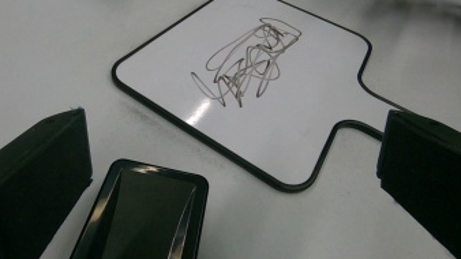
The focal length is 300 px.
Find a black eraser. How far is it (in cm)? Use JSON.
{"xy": [139, 218], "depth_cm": 12.7}
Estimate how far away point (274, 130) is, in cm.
20.2
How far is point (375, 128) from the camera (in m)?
0.212
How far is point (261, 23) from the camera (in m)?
0.290
